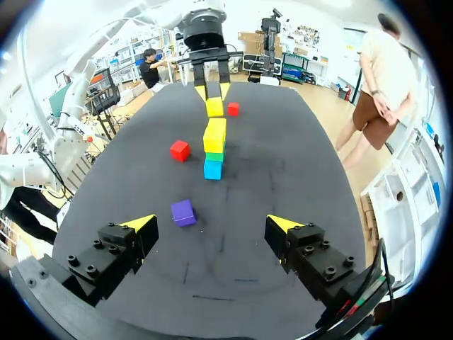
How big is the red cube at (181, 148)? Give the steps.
True size ≈ 4.2 cm
Edges: (176, 159), (185, 141)
Size in pixels = √((185 - 176)² + (159 - 141)²) = 20 px
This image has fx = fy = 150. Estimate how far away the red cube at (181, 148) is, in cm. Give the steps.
Depth = focal length · true size / size in pixels = 150 · 4.2 / 20 = 31.5 cm
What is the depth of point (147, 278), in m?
0.162
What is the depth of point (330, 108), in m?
2.143
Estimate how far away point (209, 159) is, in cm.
27.0
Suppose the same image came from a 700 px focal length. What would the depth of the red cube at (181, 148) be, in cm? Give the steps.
Depth = focal length · true size / size in pixels = 700 · 4.2 / 20 = 147.0 cm
